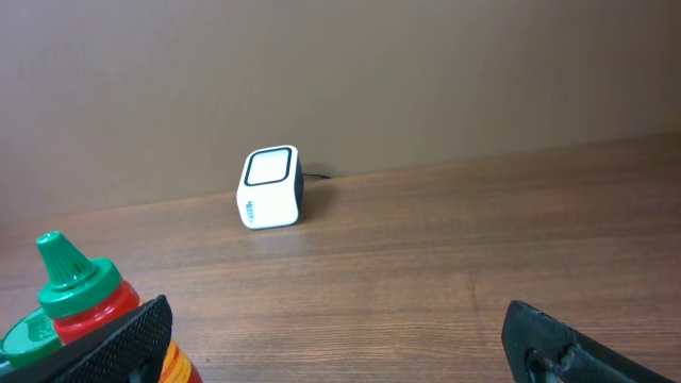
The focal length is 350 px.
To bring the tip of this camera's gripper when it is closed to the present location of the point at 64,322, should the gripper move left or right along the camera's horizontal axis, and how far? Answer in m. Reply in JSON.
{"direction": "left", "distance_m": 0.148}

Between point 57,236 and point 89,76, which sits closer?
point 57,236

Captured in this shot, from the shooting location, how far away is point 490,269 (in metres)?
0.353

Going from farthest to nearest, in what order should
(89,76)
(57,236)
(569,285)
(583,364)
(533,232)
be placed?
(89,76)
(533,232)
(569,285)
(57,236)
(583,364)

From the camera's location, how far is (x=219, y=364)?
0.313m

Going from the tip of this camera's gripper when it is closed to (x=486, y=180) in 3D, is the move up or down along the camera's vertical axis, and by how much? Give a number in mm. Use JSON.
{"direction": "up", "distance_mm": 50}

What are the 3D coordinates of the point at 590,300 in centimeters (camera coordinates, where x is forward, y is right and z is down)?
(29.6, 21.9, 9.6)

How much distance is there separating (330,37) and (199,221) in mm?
368

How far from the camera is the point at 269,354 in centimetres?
31.2

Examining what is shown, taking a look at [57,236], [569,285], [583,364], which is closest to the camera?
[583,364]

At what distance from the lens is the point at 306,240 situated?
469 millimetres

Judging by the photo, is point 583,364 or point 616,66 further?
point 616,66

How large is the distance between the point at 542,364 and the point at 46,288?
238 millimetres

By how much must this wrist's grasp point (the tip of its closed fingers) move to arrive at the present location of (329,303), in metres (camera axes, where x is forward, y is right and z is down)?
(0.261, -0.008, 0.082)

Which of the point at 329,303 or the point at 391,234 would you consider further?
the point at 391,234

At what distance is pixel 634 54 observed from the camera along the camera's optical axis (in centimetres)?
49.2

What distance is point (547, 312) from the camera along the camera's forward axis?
0.295 meters

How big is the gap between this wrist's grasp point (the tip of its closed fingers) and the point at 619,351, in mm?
276

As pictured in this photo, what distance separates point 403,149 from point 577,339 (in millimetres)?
541

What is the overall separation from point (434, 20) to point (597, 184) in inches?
12.46

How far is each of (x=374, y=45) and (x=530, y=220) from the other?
0.332m

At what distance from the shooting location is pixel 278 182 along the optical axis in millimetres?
505

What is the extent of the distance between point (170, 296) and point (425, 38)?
0.496 meters

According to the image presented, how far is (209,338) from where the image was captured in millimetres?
342

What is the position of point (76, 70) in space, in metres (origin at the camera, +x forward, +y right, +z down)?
(0.597, -0.456, -0.209)

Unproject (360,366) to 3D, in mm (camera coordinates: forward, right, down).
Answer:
(284, 19, 146)

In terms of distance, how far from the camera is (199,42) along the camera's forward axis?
0.552 metres
